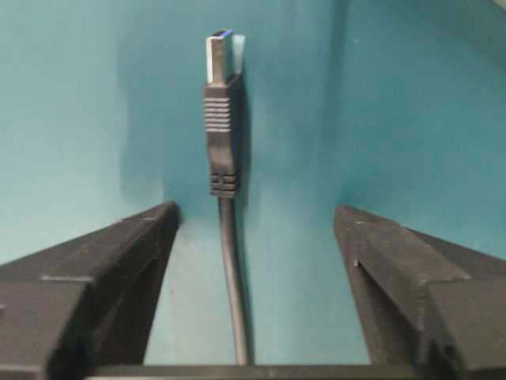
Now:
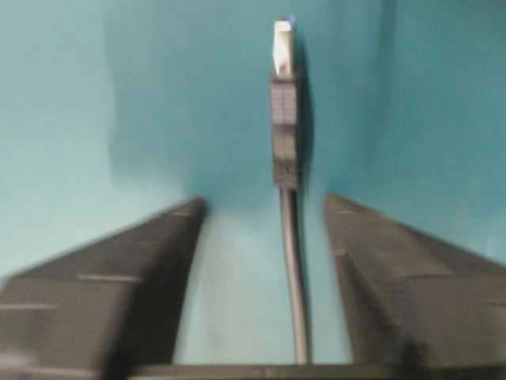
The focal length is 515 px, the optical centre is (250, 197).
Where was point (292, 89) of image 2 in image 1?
[225, 97]
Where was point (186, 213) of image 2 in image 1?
moved
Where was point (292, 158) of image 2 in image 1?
[228, 166]
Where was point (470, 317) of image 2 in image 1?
on the gripper
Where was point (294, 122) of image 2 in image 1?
[228, 130]
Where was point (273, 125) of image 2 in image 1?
[207, 133]
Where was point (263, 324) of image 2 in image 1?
[203, 332]
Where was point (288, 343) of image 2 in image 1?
[228, 354]
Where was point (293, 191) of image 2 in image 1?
[231, 199]
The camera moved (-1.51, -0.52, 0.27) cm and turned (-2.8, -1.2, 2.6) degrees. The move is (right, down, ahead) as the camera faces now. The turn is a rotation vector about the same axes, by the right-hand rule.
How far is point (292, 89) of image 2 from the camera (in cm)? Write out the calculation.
In image 1: (225, 97)
Lens distortion: small
With the camera's turn undone = (225, 97) rotated by (2.8, 1.2, -2.6) degrees = (230, 72)
Disparity in x = 230 - 292 = -62 px
Pixels from centre = 230 - 250 = -20 px
Depth = (focal length · move right - pixels from centre · move ahead) / disparity = (515 · (-1.51) - (-20) · 0.27) / (-62) = (-777.65 - (-5.4)) / (-62) = -772.25 / (-62) = 12.5 cm
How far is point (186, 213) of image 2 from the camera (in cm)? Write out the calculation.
In image 1: it moved, so can't triangulate
Depth by eye ≈ 13.4 cm
